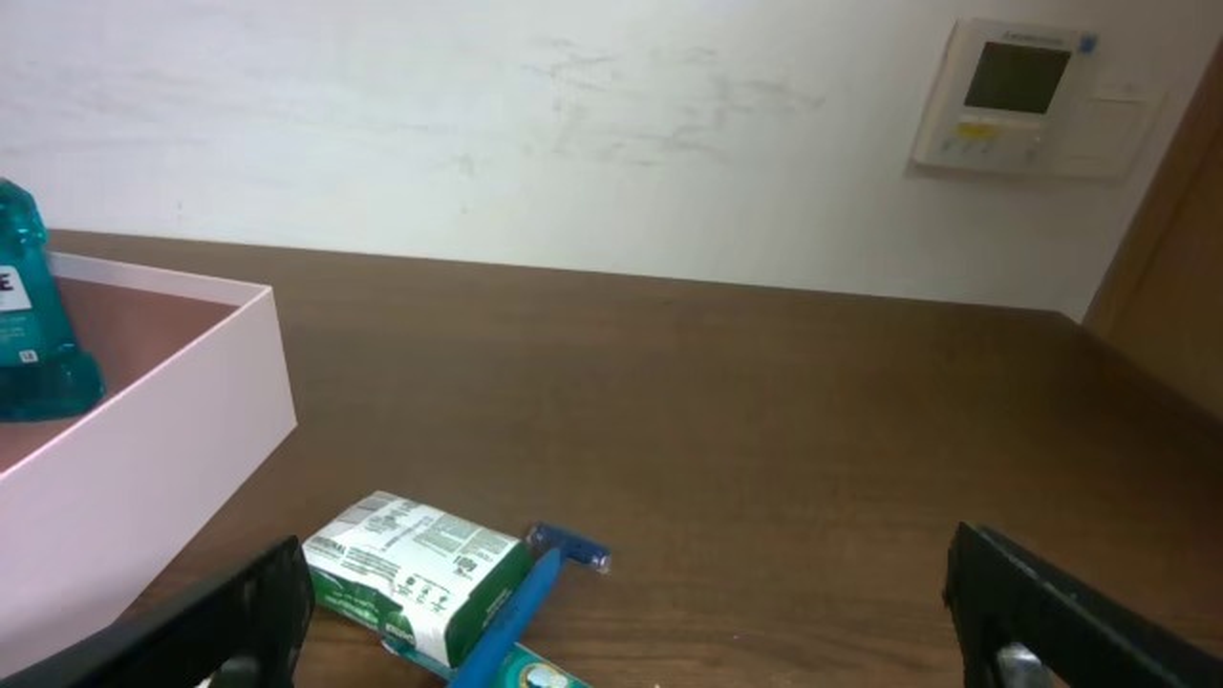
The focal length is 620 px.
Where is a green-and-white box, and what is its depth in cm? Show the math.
Location: (417, 572)
Endpoints: (379, 631), (439, 511)
Apparent size = √((439 − 379)² + (631 − 511)²) = 134 px
Actual size ≈ 5.3 cm
Distance from the camera = focal length × actual size ÷ apparent size = 620 × 5.3 ÷ 134 = 24.5 cm
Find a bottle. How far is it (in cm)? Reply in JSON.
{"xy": [52, 388], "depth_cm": 34.1}
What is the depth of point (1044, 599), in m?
0.069
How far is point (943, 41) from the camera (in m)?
0.532
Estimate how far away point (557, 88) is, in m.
0.542
